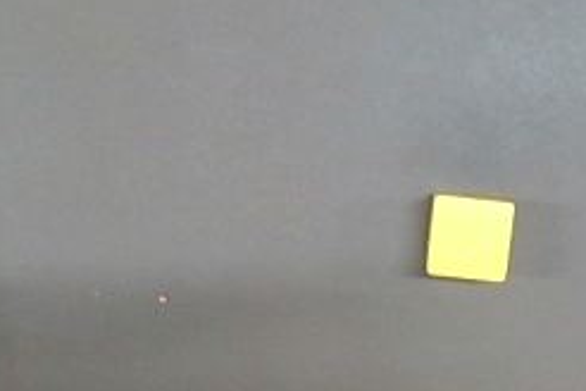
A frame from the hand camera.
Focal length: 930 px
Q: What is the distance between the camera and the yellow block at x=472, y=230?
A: around 576 millimeters
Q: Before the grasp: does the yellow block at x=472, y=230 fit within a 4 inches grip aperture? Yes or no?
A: yes
